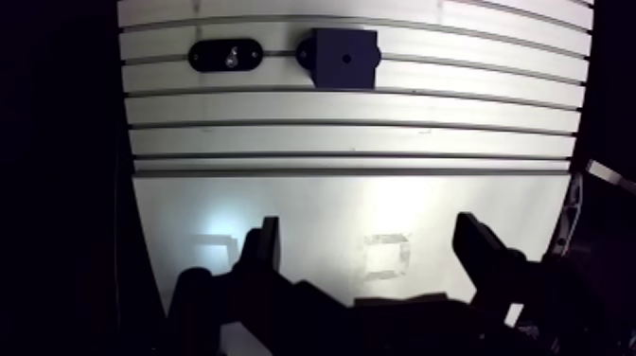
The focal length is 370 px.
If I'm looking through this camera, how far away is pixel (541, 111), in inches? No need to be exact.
21 inches

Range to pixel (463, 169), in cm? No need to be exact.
57 centimetres

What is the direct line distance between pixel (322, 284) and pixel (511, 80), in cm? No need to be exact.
49 centimetres

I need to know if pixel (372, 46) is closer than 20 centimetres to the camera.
No

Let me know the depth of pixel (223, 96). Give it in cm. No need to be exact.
50 centimetres

